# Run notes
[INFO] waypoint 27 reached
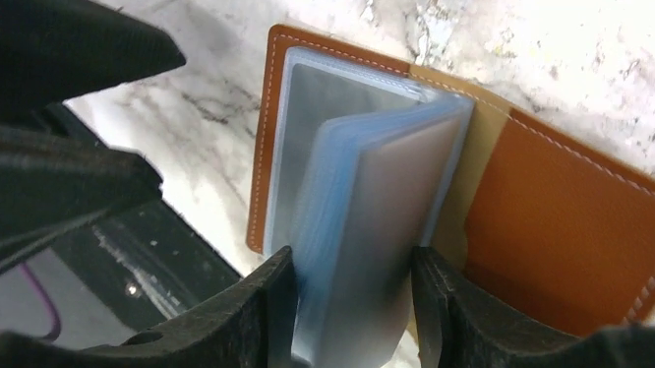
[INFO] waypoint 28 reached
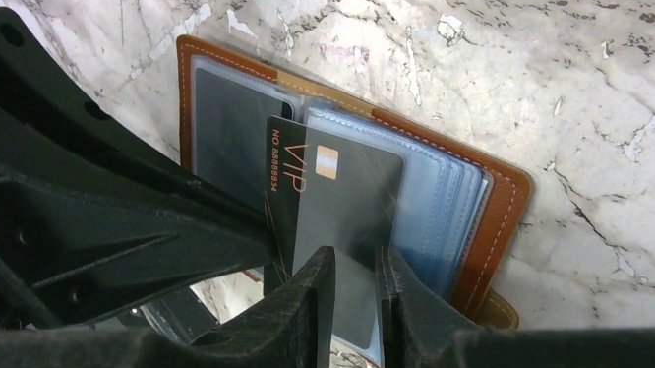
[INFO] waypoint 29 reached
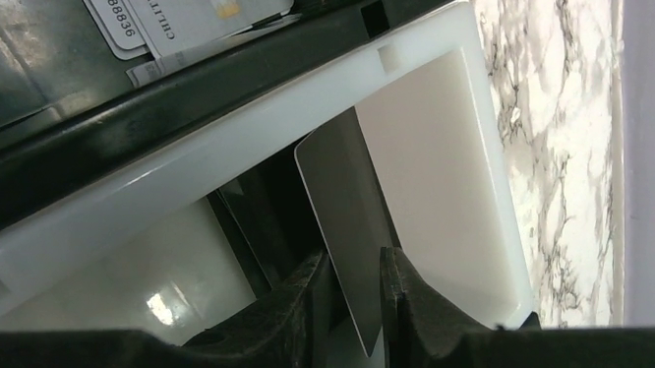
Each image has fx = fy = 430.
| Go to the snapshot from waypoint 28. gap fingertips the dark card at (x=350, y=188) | 2.3 cm |
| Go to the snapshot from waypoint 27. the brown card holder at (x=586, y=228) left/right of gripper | Right |
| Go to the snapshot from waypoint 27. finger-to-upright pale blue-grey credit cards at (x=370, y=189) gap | 4.2 cm |
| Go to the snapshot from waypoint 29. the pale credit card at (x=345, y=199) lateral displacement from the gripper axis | 0.5 cm left |
